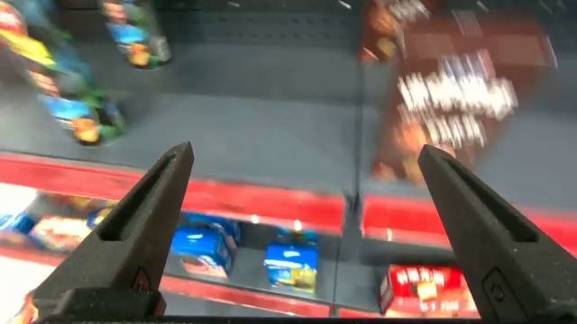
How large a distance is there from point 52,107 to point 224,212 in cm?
22.5

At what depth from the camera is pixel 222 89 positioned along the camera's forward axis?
438 mm

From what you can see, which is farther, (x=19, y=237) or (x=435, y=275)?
(x=19, y=237)

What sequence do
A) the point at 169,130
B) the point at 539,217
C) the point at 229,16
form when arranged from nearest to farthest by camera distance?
the point at 539,217 < the point at 169,130 < the point at 229,16

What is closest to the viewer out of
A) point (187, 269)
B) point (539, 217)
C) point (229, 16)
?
point (539, 217)

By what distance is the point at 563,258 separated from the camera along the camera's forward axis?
0.236 feet

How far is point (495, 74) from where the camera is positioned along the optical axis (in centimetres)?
20.2

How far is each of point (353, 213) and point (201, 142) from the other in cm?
20.3

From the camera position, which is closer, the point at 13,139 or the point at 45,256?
the point at 13,139

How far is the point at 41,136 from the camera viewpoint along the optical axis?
1.277ft

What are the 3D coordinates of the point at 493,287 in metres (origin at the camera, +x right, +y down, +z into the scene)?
(0.057, 0.035, 0.081)

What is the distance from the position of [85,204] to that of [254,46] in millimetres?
587

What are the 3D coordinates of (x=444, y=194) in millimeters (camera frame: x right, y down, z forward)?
(56, 12, 107)

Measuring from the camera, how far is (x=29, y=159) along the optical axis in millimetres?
367

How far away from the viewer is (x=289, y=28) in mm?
491

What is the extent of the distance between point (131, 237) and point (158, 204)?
1.5 centimetres

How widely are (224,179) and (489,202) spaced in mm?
277

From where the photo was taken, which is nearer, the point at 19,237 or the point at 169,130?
the point at 169,130

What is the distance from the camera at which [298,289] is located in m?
0.608

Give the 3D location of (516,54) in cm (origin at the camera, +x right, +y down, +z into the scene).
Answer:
(15.5, -7.3, 19.9)

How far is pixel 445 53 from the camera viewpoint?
21.0 centimetres

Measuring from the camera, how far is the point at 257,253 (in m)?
0.658

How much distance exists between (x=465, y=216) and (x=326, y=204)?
0.223 meters
